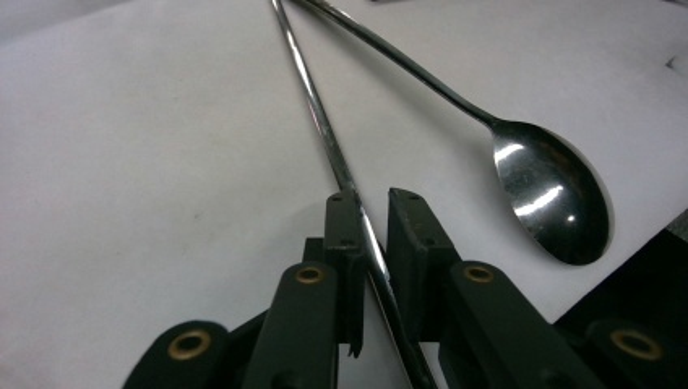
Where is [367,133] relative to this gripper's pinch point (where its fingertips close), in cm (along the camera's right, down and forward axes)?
(0.0, -3.1, 2.3)

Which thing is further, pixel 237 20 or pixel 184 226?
pixel 237 20

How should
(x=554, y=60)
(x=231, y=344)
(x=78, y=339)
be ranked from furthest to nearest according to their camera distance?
(x=554, y=60) > (x=78, y=339) > (x=231, y=344)

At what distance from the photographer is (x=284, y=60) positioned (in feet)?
0.511

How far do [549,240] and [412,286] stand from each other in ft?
0.207

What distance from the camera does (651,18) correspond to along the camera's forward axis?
0.173 metres

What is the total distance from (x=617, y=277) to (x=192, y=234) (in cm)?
13.7

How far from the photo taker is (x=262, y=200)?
0.399ft

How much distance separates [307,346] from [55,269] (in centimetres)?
10.3

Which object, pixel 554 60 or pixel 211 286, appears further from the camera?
pixel 554 60

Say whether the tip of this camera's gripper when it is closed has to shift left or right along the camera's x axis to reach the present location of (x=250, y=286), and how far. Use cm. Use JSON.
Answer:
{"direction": "left", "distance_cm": 3.8}

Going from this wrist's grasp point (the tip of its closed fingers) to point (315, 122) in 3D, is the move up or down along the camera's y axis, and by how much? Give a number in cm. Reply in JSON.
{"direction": "up", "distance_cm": 3.6}

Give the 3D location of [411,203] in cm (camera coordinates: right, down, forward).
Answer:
(1.8, 0.2, 9.2)

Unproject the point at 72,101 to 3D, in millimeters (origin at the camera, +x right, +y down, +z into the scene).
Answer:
(-111, -39, 143)

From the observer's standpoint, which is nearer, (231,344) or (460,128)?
(231,344)

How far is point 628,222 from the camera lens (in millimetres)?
120

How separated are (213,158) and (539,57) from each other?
0.487 ft

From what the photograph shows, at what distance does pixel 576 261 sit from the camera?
0.109m

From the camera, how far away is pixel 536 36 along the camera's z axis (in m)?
0.165

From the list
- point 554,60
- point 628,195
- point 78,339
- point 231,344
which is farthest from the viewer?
point 554,60

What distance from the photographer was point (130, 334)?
0.100 metres

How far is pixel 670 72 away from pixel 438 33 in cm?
10.3

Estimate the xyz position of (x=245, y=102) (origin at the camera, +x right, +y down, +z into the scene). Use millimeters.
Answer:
(-40, -38, 143)

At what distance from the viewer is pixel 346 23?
0.164 meters

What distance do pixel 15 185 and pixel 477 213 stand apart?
0.533ft

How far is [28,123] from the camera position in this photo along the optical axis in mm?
137

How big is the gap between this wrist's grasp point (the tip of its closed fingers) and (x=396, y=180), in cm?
2.0
